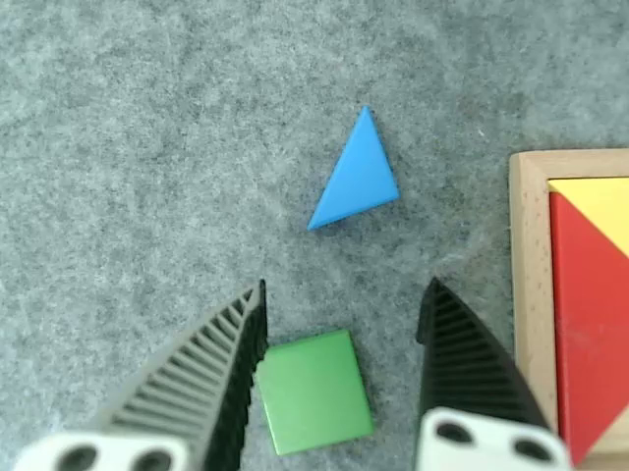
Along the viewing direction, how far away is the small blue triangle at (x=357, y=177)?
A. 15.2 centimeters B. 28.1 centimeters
A
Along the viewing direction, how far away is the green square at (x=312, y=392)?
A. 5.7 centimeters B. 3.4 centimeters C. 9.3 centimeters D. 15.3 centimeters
D
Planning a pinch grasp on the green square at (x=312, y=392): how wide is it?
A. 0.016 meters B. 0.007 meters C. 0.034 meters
C
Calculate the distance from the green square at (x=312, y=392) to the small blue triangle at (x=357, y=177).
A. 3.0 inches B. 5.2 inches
A
